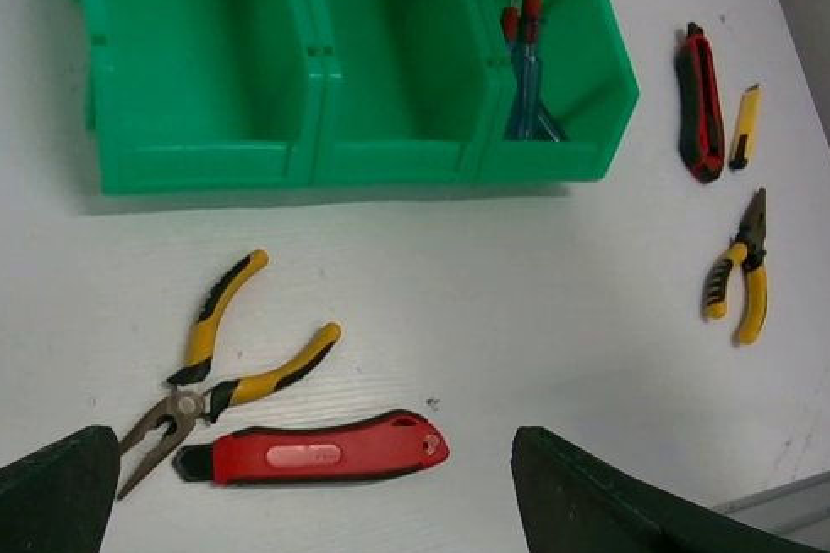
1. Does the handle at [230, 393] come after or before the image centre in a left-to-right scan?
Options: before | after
before
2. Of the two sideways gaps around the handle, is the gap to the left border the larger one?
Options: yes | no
no
